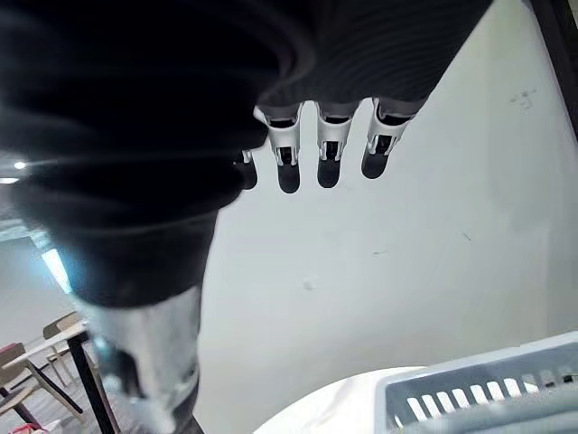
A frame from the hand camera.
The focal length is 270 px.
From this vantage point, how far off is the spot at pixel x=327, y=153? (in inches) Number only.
6.8

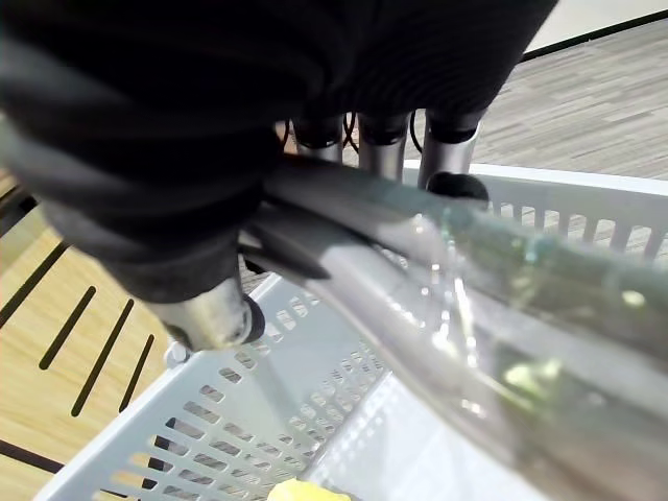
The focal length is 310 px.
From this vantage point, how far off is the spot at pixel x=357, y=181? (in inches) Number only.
3.1

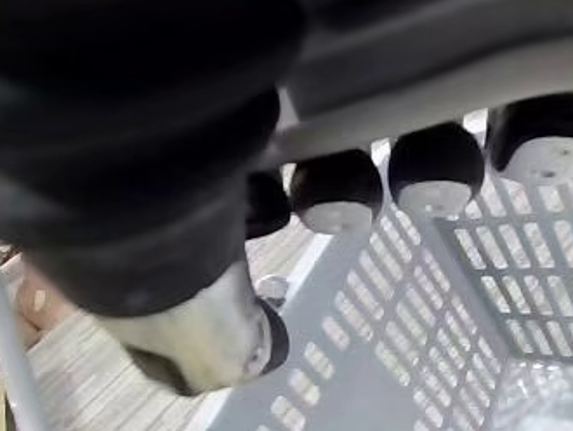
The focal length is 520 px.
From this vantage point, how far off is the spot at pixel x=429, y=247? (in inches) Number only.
12.1

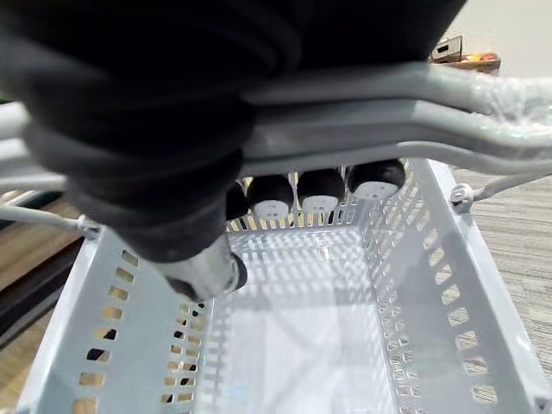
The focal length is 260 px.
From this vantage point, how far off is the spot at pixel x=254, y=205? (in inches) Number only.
4.0

